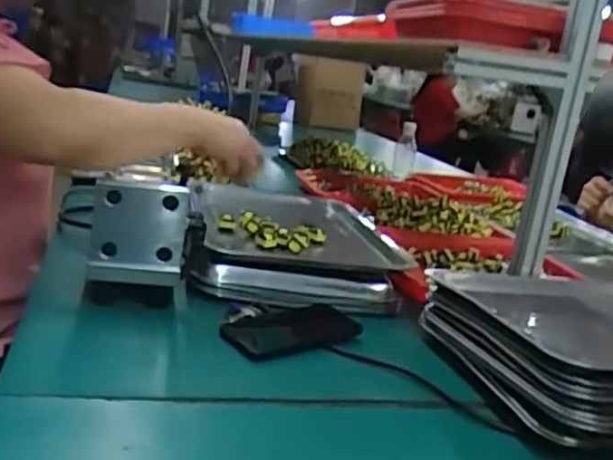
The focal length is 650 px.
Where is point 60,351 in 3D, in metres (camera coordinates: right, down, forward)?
(-0.280, 0.138, 0.734)

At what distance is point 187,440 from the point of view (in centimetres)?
54.4

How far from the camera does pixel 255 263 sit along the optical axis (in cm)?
85.3

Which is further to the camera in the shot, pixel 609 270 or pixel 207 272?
pixel 609 270

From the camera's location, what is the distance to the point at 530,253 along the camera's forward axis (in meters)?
0.867

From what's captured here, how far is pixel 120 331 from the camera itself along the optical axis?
0.751m

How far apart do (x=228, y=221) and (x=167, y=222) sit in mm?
228

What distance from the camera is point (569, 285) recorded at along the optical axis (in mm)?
879

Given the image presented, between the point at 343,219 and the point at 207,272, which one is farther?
the point at 343,219

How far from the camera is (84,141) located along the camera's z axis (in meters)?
0.775

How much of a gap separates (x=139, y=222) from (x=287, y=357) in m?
0.239

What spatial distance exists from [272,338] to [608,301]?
0.466m

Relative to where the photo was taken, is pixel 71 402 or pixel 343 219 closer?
pixel 71 402

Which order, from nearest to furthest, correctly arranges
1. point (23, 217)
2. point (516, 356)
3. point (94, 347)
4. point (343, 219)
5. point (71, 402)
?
point (71, 402)
point (516, 356)
point (94, 347)
point (23, 217)
point (343, 219)

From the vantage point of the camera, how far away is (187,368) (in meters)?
0.726

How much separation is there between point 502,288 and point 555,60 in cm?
29.5

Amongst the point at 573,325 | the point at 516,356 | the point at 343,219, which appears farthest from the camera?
the point at 343,219

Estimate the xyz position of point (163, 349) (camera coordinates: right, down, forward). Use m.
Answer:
(-0.164, 0.137, 0.743)

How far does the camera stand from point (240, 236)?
98.2cm

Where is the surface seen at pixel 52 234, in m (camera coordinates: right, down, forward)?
(-0.402, 0.006, 1.024)

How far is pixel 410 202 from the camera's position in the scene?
1351 mm

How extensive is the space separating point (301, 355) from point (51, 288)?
1.079ft

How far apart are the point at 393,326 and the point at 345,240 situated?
0.262m
